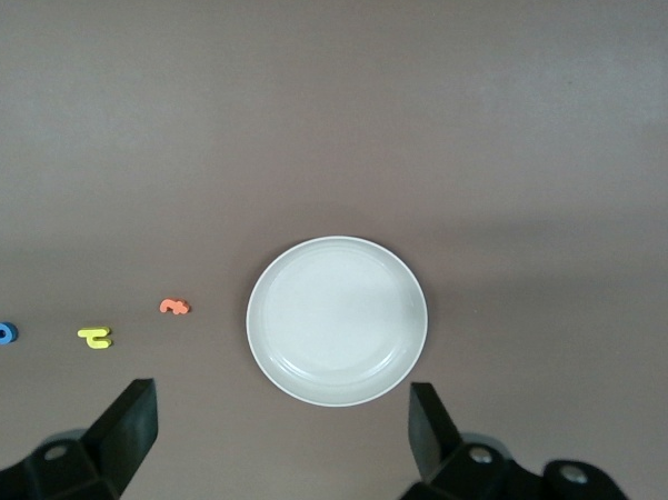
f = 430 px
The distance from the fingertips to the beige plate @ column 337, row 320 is 331 mm.
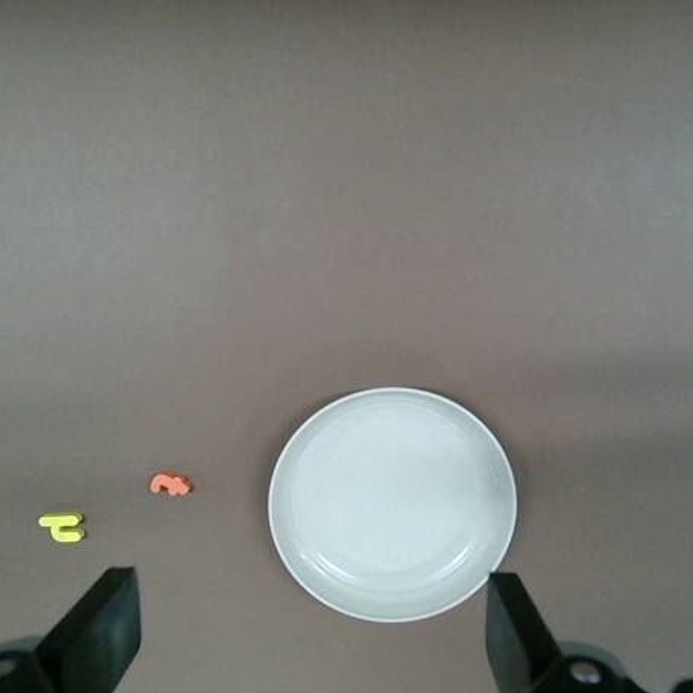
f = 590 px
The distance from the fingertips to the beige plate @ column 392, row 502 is 335 mm.
